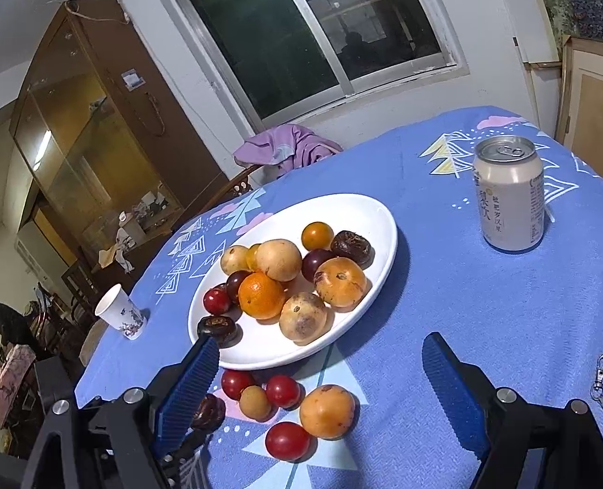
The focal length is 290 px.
Prompt: Can you measure the drink can at (510, 198) to point (410, 114)?
Response: 119.1 cm

Prompt: How much is the distance from the dark fruit at (210, 413) to the white plate at (381, 221)?
Response: 25.4 cm

Prompt: Is the orange-yellow fruit at (327, 410) farther from the camera than the dark fruit at (210, 413), or is it the other way around?
Response: the dark fruit

Prompt: Which object has the greater depth, the purple cloth at (287, 149) or the white plate at (381, 221)?
Response: the purple cloth

